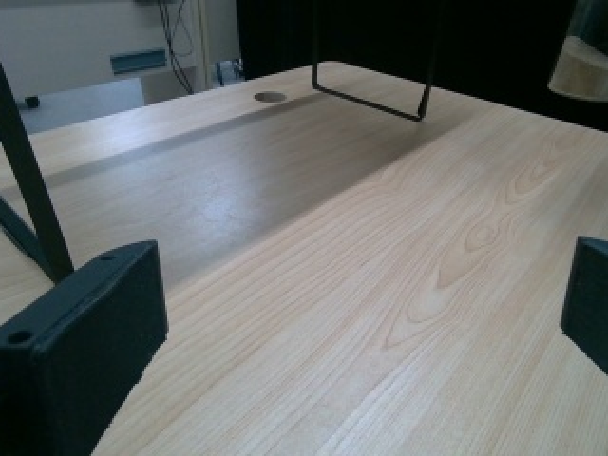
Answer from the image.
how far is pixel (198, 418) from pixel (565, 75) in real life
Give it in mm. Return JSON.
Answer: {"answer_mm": 469}
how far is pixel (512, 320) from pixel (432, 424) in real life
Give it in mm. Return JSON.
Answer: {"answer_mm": 123}
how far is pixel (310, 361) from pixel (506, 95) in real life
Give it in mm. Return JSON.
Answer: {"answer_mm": 1150}
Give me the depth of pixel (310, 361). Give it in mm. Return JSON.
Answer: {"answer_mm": 284}
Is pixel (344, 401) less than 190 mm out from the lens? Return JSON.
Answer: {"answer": false}
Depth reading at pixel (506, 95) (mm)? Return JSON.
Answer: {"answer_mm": 1161}
